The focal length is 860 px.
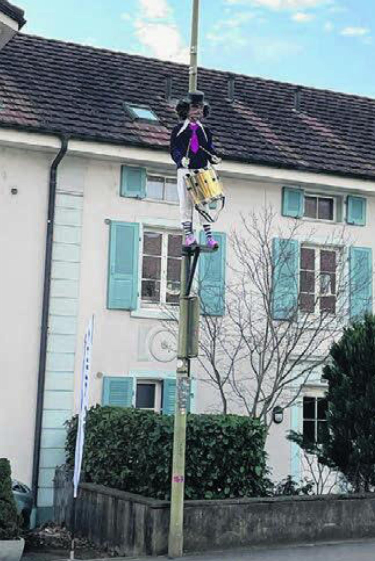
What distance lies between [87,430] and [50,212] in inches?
155

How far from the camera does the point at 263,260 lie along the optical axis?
1529cm

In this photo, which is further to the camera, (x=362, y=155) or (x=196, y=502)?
(x=362, y=155)

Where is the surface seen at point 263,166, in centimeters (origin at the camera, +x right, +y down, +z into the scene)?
(140, -211, 1580)

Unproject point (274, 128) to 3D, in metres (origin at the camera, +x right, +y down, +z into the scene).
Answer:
(1.79, -3.13, 17.62)

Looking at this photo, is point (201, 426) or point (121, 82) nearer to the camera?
point (201, 426)

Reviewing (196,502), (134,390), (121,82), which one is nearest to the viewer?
(196,502)

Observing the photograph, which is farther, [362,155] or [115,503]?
[362,155]

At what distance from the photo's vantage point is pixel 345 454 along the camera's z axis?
12312mm

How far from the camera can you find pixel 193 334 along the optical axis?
32.8 feet

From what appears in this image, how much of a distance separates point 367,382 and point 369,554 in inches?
103

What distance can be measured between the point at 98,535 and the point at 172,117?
853cm

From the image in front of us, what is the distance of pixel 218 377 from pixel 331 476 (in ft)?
10.8

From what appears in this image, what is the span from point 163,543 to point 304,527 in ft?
6.52

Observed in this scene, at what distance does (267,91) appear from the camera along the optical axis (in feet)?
64.4

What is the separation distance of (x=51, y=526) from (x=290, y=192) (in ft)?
25.0

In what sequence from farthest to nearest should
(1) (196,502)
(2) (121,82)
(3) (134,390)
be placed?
(2) (121,82)
(3) (134,390)
(1) (196,502)

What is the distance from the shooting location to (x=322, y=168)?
640 inches

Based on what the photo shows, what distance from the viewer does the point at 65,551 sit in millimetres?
11266

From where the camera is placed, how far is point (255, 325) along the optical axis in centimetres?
1543

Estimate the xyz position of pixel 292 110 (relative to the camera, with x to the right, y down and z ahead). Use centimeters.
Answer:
(233, -380, 1905)

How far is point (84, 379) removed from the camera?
10570mm

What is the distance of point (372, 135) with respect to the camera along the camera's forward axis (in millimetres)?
18891
